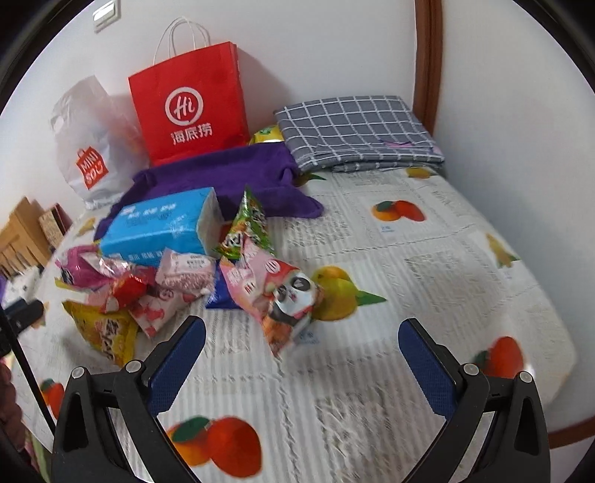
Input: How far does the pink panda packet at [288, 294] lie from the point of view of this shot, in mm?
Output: 165 millimeters
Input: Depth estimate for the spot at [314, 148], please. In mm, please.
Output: 392 millimeters
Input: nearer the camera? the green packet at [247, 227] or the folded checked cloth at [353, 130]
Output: the green packet
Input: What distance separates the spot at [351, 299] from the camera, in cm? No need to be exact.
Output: 20 centimeters
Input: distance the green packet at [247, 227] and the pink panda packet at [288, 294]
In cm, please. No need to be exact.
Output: 10 centimeters
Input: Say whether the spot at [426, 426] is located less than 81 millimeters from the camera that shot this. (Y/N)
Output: N
